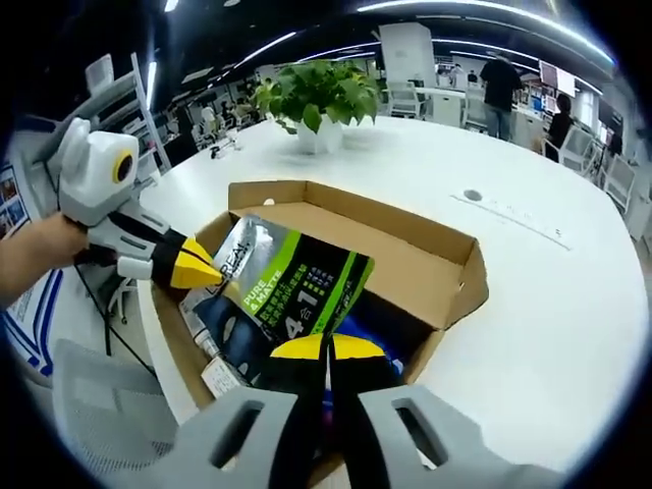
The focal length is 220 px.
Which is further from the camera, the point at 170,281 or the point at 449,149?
the point at 449,149

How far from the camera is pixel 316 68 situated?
1.368 ft

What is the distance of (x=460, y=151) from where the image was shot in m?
0.52

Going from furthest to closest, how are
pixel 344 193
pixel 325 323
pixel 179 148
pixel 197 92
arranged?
pixel 197 92
pixel 179 148
pixel 344 193
pixel 325 323

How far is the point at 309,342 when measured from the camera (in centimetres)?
9.7

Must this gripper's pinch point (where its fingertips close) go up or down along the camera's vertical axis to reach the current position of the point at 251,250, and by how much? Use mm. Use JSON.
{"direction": "up", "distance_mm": 47}

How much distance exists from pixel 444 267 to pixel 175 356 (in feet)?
0.95

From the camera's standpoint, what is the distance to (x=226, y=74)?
4278 millimetres

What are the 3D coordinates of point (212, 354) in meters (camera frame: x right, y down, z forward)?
(-0.129, 0.128, 0.193)

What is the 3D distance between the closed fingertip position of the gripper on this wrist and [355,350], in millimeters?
42

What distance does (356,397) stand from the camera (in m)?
0.06

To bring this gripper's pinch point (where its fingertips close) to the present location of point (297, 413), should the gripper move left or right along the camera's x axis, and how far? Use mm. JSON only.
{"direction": "left", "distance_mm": 20}

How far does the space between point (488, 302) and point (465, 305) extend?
5.12 inches

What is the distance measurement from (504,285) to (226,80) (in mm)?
6995

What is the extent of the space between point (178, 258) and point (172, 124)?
21.012 ft

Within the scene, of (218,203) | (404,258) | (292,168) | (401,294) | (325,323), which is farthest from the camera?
(292,168)

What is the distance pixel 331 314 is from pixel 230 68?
23.038ft

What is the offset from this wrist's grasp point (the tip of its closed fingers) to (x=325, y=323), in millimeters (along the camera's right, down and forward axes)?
(-12, -2, 4)

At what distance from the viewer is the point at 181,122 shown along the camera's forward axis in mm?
3594

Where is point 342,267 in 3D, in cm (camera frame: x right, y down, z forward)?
(1.1, 1.8, 14.1)

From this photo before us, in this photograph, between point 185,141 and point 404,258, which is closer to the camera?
point 404,258

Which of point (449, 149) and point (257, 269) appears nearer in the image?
point (257, 269)

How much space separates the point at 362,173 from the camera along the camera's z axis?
1.581 ft

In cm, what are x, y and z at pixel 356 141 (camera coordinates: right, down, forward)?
(10.0, -34.0, 67.3)

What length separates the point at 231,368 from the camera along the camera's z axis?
15.0 cm

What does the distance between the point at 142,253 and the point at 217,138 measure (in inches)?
230.57

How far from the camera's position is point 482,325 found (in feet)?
0.60
